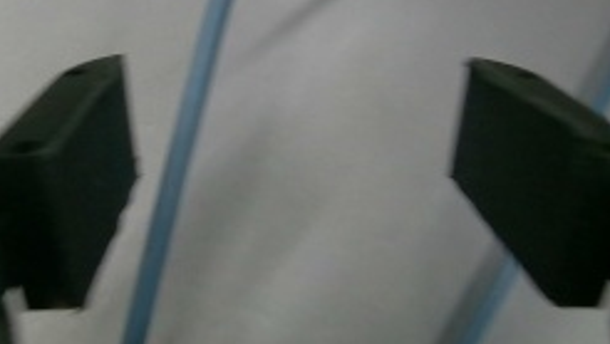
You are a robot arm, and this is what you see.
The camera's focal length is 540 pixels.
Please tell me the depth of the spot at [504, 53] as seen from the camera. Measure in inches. The camera sees the spot at [504, 53] at a depth of 5.8 in.
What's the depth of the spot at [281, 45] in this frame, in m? The spot at [281, 45] is at a depth of 0.142 m.
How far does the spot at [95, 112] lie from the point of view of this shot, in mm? The spot at [95, 112] sits 83 mm from the camera.
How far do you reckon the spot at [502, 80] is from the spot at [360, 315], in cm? The distance of the spot at [502, 80] from the spot at [360, 315] is about 6.2 cm.
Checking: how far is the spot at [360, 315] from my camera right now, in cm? Measured from the camera, the spot at [360, 315] is 12.6 cm away.
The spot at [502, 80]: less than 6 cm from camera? No.
